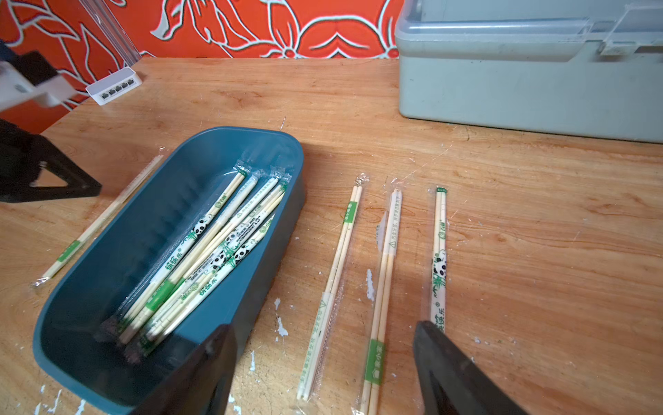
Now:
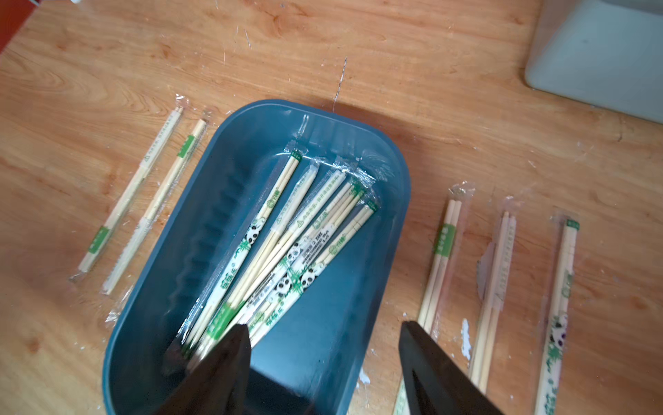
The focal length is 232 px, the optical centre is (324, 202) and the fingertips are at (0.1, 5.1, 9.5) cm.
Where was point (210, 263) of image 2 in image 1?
[159, 252]
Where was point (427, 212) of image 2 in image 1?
[339, 198]
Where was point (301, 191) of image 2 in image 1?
[243, 193]
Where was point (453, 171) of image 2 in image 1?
[357, 170]
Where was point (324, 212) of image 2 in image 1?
[259, 205]
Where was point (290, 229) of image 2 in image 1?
[231, 220]
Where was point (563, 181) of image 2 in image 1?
[434, 167]
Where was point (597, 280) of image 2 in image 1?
[467, 226]
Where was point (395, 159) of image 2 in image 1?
[297, 149]
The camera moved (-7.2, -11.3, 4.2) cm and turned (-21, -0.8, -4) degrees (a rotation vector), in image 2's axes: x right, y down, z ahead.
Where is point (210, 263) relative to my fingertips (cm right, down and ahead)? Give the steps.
Match in image 1: (159, 252)
Lens distortion: small
Corrected for the turn = (159, 252) rotated by (21, 0.8, 4) degrees = (164, 154)
Shift in y = 154 - 263 = -109 px
Pixels from centre = 154 - 202 = -48 px
Depth = (focal length * move down - pixels from centre * move ahead) / shift = (232 * (-11.3) - (-48) * 4.2) / (-109) = (-2621.6 - (-201.6)) / (-109) = -2420 / (-109) = 22.2 cm
Right of the camera ≈ -10.9 cm
Down from the camera ≈ 5.4 cm
Offset = (right, down, depth) - fingertips = (-10.9, 5.4, 22.2) - (0.1, 5.1, 9.5) = (-11.0, 0.3, 12.7) cm
Would closing now pinch that exact spot? no
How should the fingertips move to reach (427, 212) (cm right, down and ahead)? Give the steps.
Match in image 1: (339, 198)
Lens distortion: small
Corrected for the turn = (339, 198) rotated by (21, 0.8, 4) degrees = (347, 110)
Shift in y = 110 - 212 = -102 px
Pixels from centre = 110 - 202 = -92 px
Depth = (focal length * move down - pixels from centre * move ahead) / shift = (232 * (-11.3) - (-92) * 4.2) / (-102) = (-2621.6 - (-386.4)) / (-102) = -2235.2 / (-102) = 21.9 cm
Right of the camera = (x - centre x) * depth / focal length = (427 - 324) * 21.9 / 232 = 9.7 cm
Down from the camera = (y - centre y) * depth / focal length = (212 - 202) * 21.9 / 232 = 0.9 cm
Offset = (right, down, depth) - fingertips = (9.7, 0.9, 21.9) - (0.1, 5.1, 9.5) = (9.6, -4.2, 12.4) cm
Would closing now pinch that exact spot? no
